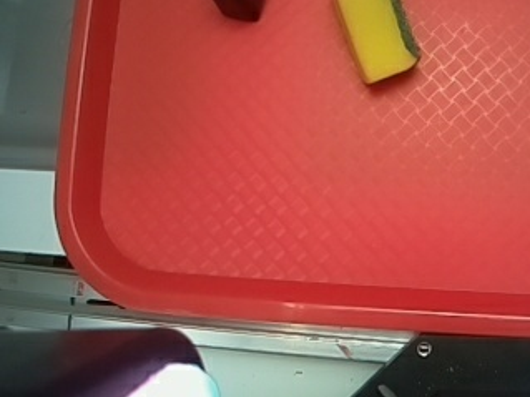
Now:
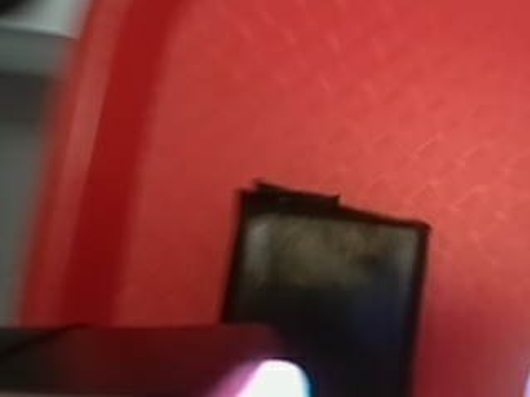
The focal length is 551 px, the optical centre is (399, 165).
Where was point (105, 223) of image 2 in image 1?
out of view
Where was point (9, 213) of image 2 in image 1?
out of view
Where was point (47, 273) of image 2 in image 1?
out of view
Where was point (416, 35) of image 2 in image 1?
out of view
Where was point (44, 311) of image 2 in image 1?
out of view
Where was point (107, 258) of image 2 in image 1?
out of view
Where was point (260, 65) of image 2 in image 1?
out of view
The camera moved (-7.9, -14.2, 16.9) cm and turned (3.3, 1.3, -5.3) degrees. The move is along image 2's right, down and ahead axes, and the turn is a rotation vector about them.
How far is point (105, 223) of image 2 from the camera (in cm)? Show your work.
Same point in image 1: out of view, so can't triangulate
Estimated depth: about 13.4 cm
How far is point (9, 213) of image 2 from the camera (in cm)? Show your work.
Same point in image 1: out of view, so can't triangulate
Estimated depth: about 18.9 cm
